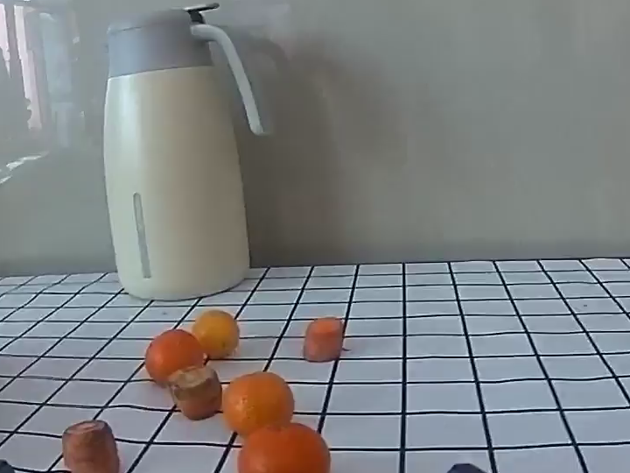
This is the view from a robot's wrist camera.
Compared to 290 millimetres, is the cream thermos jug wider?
no
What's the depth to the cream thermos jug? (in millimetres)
Depth: 576 millimetres.
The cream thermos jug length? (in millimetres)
Roughly 271 millimetres at its longest.
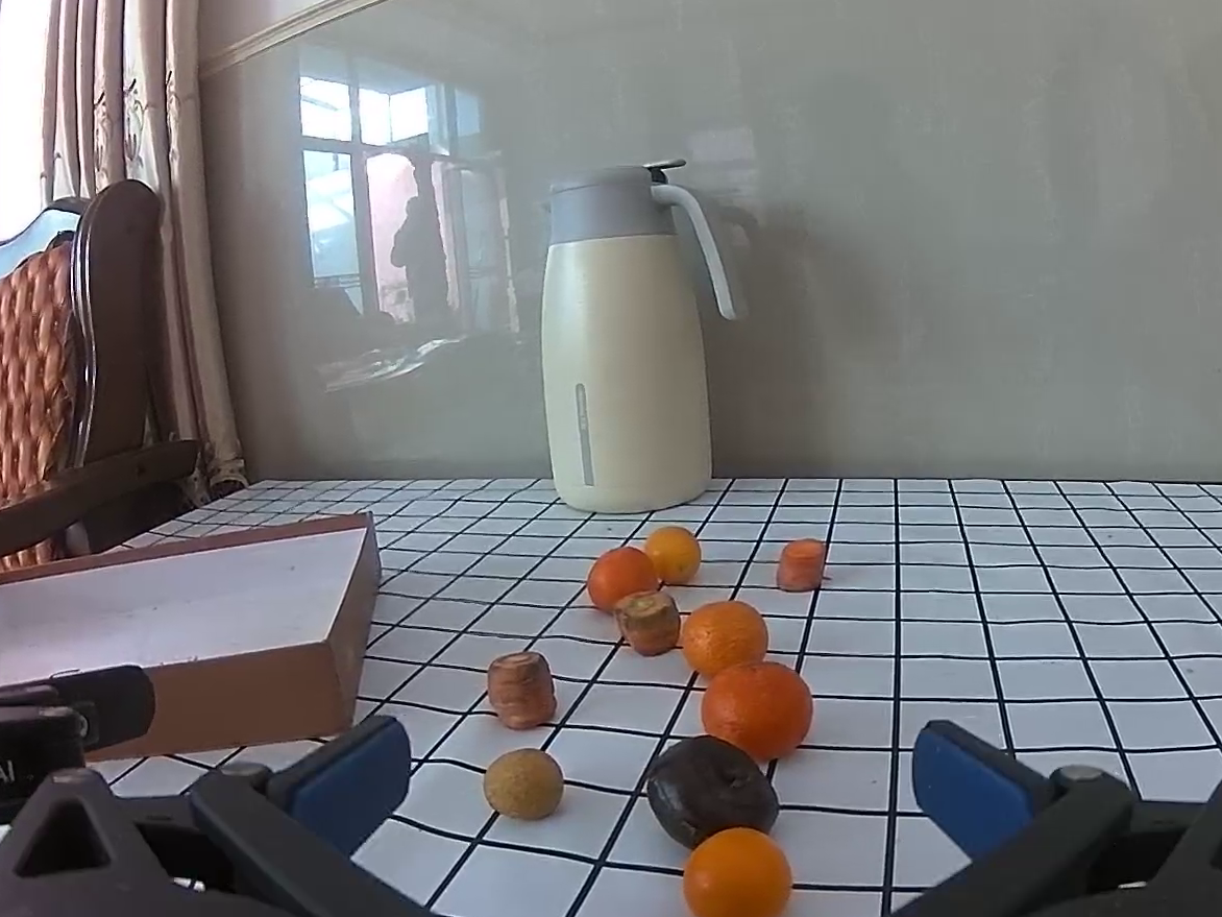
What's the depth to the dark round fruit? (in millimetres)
Depth: 242 millimetres.
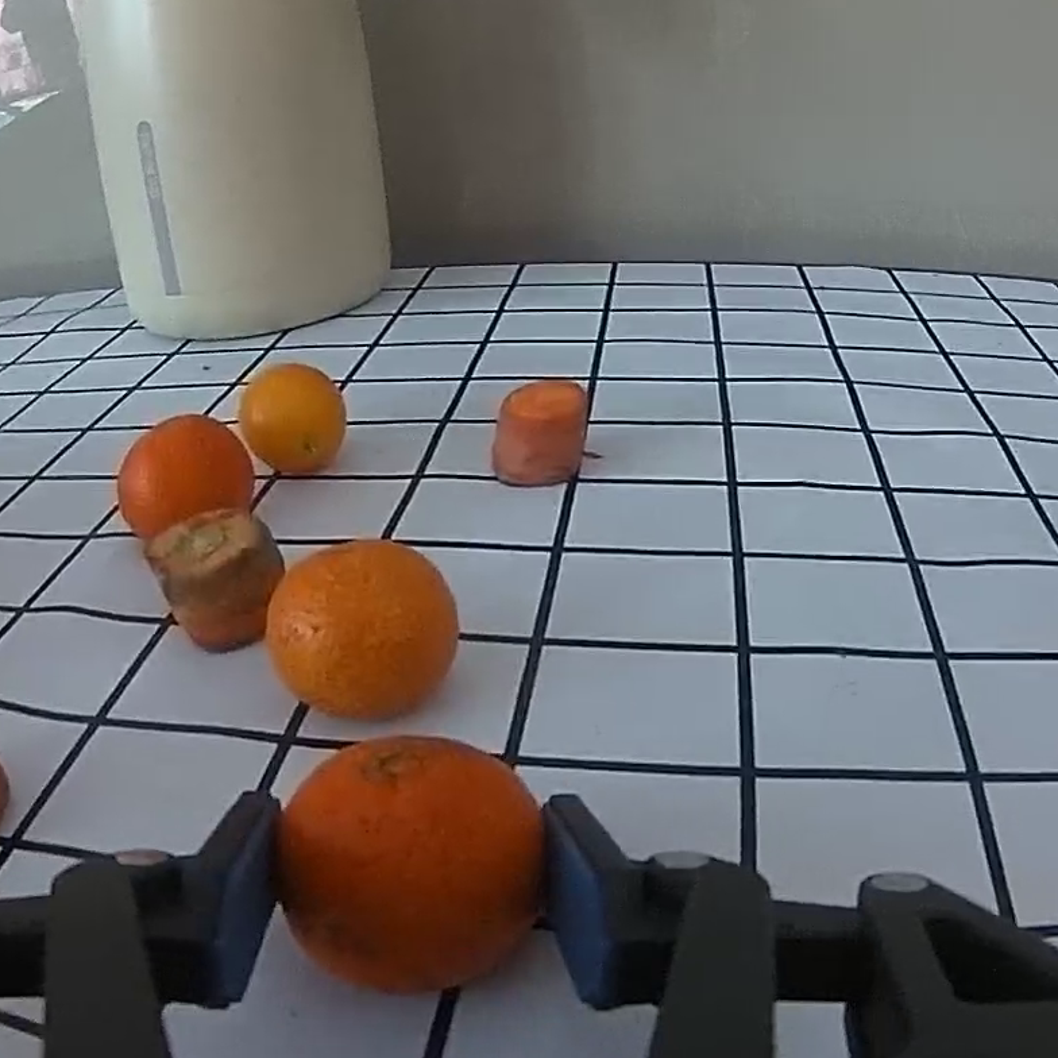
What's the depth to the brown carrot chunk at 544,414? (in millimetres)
Depth: 284 millimetres.
